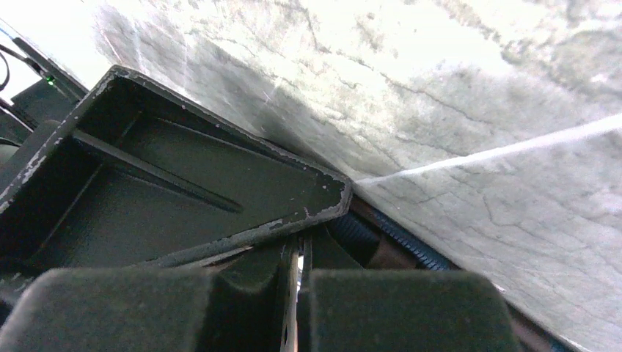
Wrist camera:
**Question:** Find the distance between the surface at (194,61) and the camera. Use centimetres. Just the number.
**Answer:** 11.9

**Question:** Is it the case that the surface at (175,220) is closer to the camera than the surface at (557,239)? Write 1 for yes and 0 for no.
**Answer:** 0

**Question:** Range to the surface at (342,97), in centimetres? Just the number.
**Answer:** 7.7

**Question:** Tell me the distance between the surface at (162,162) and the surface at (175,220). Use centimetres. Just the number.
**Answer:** 2.0

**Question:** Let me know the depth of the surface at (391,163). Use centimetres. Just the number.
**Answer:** 8.5

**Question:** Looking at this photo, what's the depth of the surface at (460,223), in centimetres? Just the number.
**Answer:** 8.4

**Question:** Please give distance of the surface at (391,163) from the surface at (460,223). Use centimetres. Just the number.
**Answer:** 2.4

